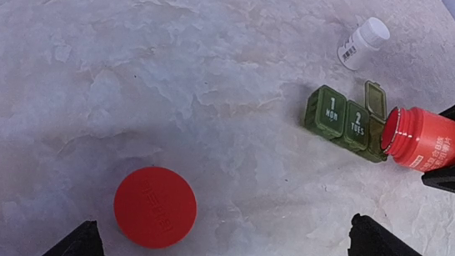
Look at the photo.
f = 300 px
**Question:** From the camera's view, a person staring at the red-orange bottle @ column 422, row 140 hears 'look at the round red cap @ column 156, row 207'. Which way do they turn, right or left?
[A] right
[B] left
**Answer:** B

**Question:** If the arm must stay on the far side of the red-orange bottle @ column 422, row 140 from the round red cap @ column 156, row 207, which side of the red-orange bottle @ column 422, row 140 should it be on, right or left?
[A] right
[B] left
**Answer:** A

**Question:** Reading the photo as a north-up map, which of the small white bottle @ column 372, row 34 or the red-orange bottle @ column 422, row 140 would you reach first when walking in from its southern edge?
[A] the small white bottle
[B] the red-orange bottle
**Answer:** B

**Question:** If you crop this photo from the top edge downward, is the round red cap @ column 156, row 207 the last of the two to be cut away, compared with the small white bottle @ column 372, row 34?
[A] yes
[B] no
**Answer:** A

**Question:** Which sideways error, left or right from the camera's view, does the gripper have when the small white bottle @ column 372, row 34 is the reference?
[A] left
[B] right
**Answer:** A

